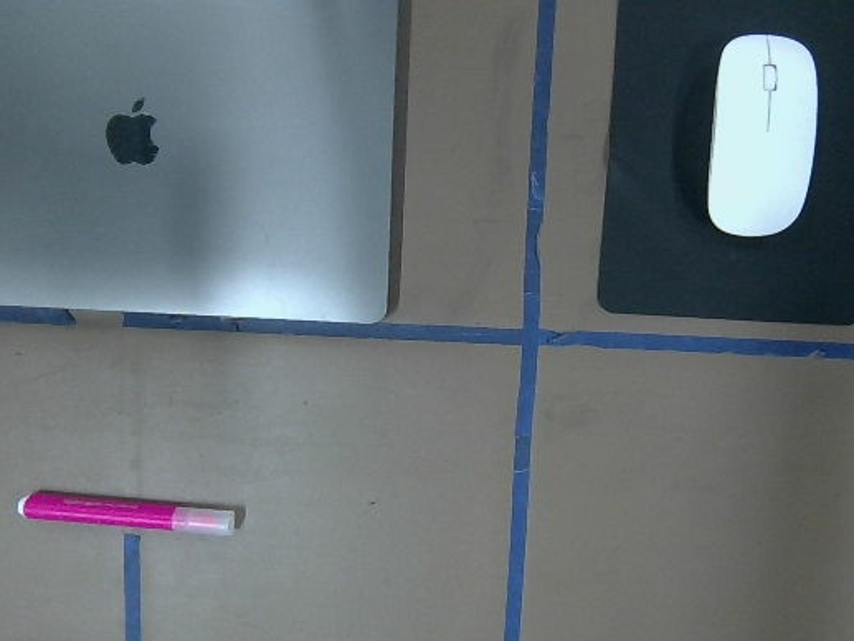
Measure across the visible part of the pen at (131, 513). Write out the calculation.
Real span ≈ 13.8 cm
Edges: (19, 504), (241, 522)
Span in pixels = √((241 - 19)² + (522 - 504)²) = 223 px
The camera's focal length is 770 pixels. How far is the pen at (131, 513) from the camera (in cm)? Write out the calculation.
Distance = focal length · real span / span in pixels = 770 · 13.8 / 223 = 47.7 cm
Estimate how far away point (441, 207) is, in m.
0.464
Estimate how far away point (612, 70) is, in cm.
45.3
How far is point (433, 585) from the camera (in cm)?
49.7
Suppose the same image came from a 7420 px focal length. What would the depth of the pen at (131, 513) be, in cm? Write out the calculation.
Distance = focal length · real span / span in pixels = 7420 · 13.8 / 223 = 459.2 cm
